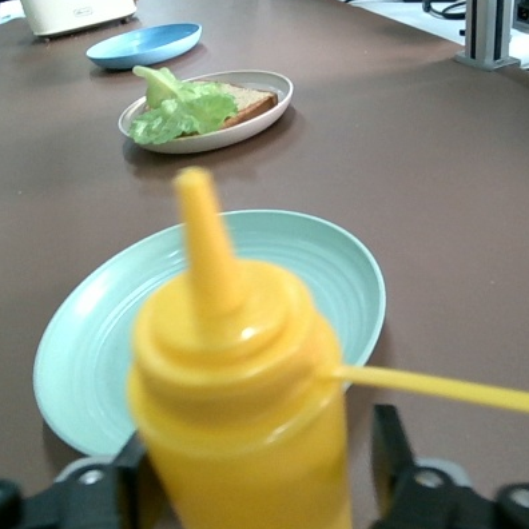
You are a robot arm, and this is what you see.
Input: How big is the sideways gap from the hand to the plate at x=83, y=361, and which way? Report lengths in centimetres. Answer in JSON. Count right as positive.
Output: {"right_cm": -11.9}
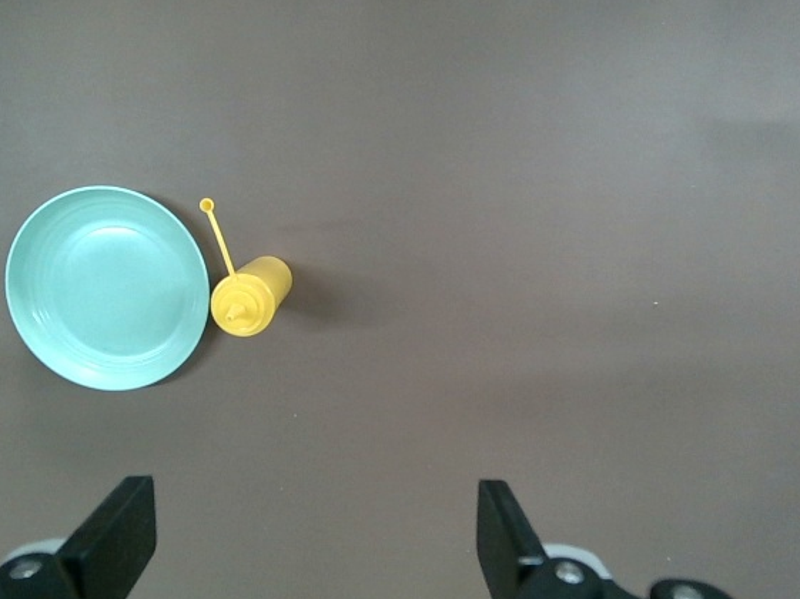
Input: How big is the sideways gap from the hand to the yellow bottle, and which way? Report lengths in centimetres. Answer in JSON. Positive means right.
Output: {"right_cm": -6.6}
